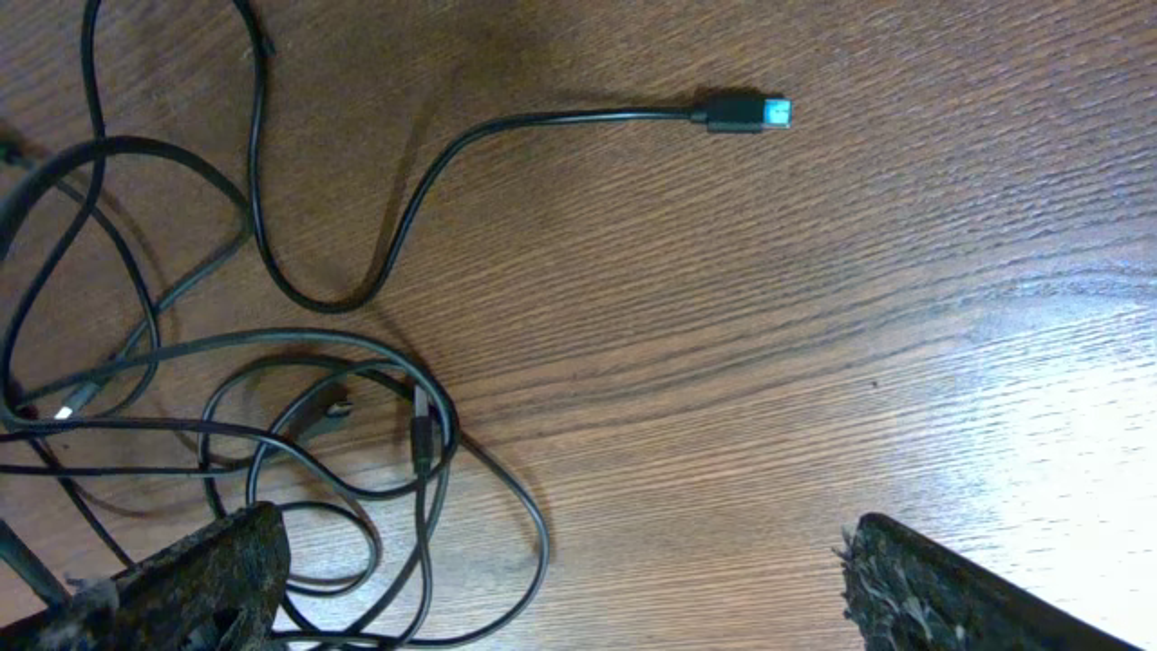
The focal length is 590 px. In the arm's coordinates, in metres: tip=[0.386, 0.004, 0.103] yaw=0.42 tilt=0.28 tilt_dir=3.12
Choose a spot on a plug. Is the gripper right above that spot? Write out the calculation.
Plug: pixel (736, 111)
Going straight down, the gripper lands at: (658, 330)
Offset right in the image ~ 0.019 m
Offset up in the image ~ 0.070 m
Image right, in the arm's axes = (cos(yaw), sin(yaw)) = (cos(0.42), sin(0.42)) = (0.913, 0.408)
Image up, in the arm's axes = (-sin(yaw), cos(yaw)) = (-0.408, 0.913)
Move = offset right * image right + offset up * image up = 0.019 * (0.913, 0.408) + 0.070 * (-0.408, 0.913) = (-0.011, 0.072) m
Goal = tip + move = (0.386, 0.004) + (-0.011, 0.072) = (0.375, 0.076) m
Length of the move = sqrt((-0.011)**2 + 0.072**2) = 0.073 m
Lined up (within 0.02 m)? 0.073 >= 0.02, so no
